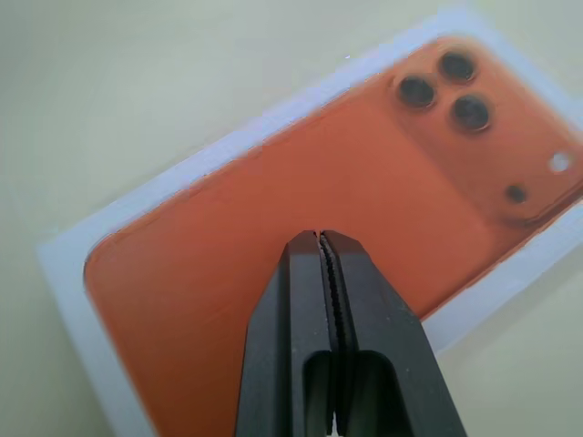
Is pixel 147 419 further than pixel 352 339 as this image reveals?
Yes

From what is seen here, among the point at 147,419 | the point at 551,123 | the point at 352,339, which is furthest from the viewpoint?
the point at 551,123

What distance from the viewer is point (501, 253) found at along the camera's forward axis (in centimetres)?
10.8

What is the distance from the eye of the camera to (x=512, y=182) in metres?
0.11

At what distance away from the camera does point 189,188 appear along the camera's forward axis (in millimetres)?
112

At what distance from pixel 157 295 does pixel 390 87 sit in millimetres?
101

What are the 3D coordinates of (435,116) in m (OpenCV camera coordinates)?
(0.050, -0.034, 0.119)

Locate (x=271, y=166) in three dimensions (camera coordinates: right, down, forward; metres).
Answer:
(-0.005, -0.017, 0.114)

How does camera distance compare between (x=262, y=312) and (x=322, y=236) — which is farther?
(x=322, y=236)

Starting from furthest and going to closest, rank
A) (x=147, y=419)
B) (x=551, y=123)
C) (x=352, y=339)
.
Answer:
(x=551, y=123)
(x=147, y=419)
(x=352, y=339)

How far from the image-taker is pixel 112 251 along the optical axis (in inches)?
3.98

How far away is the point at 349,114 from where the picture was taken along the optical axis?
0.12m

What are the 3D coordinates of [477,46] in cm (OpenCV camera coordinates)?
(7.1, -6.4, 13.3)

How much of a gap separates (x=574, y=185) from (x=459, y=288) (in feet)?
0.17

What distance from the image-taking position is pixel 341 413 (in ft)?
0.21

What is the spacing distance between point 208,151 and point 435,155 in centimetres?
7.4

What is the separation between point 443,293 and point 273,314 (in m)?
0.06

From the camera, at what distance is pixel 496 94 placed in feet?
0.40

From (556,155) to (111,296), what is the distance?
139mm

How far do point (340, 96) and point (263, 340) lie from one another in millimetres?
96

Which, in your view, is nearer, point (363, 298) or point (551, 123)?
point (363, 298)

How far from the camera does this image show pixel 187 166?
11.7 centimetres

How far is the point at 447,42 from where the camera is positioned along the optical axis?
0.437 ft
